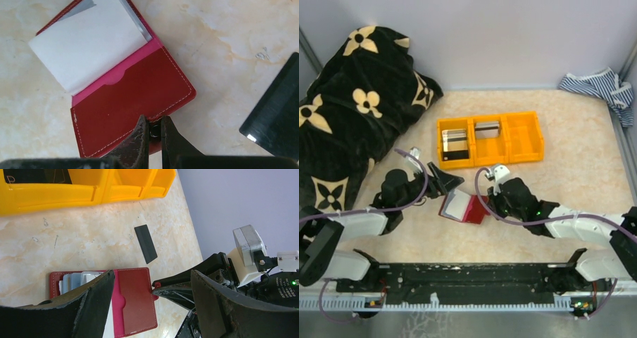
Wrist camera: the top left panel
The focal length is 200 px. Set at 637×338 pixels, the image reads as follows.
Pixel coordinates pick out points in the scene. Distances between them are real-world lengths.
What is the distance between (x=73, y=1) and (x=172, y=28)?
0.108 metres

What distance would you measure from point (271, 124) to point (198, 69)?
7.9 centimetres

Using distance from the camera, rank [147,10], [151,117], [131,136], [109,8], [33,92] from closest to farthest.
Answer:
[131,136]
[151,117]
[109,8]
[147,10]
[33,92]

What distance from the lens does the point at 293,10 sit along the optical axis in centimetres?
16.9

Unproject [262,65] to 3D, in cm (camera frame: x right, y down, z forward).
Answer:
(9.9, -1.7, 17.1)

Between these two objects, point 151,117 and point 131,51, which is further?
point 131,51

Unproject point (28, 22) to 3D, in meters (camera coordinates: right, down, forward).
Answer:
(-0.132, -0.068, 0.233)

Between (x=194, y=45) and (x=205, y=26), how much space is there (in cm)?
2.0

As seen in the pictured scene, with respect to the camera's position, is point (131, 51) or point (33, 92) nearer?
point (131, 51)

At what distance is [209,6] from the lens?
18.7 cm

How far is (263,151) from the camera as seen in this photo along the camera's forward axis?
0.539 ft

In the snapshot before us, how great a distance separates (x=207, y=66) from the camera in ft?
0.598

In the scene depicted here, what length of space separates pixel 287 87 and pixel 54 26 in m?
0.210

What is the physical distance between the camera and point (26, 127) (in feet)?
0.728

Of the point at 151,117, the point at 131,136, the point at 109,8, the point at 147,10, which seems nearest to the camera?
the point at 131,136

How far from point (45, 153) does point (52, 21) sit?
13.9 cm

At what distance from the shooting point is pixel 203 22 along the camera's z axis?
0.612 ft

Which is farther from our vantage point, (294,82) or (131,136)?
(294,82)

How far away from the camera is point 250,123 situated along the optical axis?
16.9 cm

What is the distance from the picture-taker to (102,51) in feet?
0.604

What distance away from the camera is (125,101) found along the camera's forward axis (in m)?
0.167

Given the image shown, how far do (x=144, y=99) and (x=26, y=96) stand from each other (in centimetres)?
14.3

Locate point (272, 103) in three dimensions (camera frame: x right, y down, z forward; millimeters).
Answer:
(107, 16, 166)
